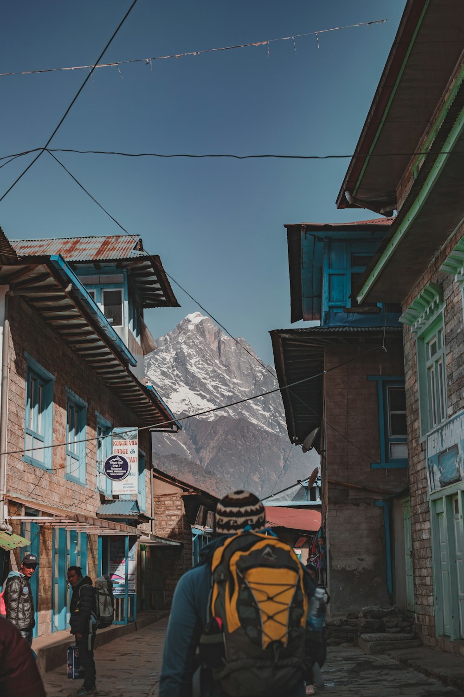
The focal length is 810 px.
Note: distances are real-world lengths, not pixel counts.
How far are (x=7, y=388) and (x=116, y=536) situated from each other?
9.22 m

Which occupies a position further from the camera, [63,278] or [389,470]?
[389,470]

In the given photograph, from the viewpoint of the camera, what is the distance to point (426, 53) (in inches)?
466

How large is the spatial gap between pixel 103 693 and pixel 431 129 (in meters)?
9.91

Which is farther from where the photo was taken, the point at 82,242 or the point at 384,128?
the point at 82,242

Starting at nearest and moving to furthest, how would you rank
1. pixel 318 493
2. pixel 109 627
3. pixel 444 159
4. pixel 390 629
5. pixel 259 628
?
1. pixel 259 628
2. pixel 444 159
3. pixel 390 629
4. pixel 109 627
5. pixel 318 493

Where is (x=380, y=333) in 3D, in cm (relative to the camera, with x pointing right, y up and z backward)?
(325, 33, -1772)

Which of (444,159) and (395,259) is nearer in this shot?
(444,159)

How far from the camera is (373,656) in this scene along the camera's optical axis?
13.2m

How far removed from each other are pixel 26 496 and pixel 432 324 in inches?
283

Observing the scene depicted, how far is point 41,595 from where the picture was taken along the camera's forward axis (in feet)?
46.8

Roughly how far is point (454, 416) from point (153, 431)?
17203 mm

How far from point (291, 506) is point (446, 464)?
30.7m

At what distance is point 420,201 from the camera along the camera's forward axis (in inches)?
420

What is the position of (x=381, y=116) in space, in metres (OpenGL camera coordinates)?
(2.49, 3.85, -13.46)

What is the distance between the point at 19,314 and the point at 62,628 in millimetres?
6364

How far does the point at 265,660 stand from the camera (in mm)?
2742

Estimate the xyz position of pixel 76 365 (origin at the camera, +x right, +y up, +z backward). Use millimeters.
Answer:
(-3324, -372, -17266)

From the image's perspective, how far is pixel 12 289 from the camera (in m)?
12.9

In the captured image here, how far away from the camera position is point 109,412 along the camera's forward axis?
20.5m

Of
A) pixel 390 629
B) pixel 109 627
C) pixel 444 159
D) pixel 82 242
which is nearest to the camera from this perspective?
pixel 444 159

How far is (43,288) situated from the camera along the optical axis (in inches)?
518

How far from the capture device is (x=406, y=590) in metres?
16.1
